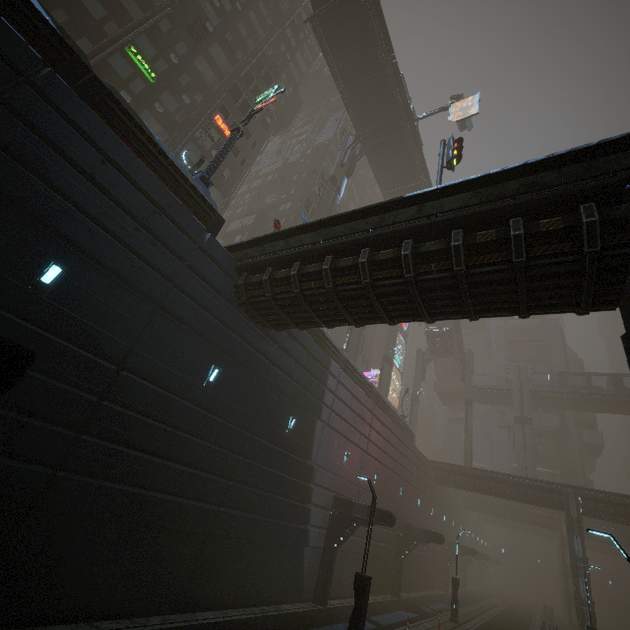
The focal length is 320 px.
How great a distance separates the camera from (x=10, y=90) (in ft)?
26.3

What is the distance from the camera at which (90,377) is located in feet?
28.4

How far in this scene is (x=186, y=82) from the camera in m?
25.7

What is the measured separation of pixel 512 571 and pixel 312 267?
9392 centimetres

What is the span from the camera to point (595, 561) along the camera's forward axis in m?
64.9

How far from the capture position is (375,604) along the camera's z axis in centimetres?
1983

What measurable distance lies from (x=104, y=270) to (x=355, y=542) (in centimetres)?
2140

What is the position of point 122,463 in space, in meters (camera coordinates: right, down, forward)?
(-5.61, 4.32, 9.19)

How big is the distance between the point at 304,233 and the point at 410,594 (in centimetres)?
3306

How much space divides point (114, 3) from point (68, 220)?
23.4 metres

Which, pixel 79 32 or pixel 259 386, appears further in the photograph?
pixel 79 32

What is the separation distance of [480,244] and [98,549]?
13.2 m

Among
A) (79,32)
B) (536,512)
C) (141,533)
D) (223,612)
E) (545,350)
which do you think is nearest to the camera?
(141,533)

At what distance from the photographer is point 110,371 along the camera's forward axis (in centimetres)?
909

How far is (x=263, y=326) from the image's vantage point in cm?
1427

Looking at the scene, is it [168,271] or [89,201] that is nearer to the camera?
[89,201]

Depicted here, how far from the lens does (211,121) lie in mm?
25469

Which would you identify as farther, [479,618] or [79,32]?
[479,618]

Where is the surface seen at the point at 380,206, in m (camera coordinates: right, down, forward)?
(1.98, -3.30, 9.55)

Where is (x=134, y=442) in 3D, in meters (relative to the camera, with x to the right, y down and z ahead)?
(-5.45, 3.84, 9.50)

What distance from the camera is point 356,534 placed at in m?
20.5

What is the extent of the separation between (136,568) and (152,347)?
21.7 ft

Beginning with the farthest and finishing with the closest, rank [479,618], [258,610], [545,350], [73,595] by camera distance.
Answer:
[545,350] > [479,618] > [258,610] > [73,595]
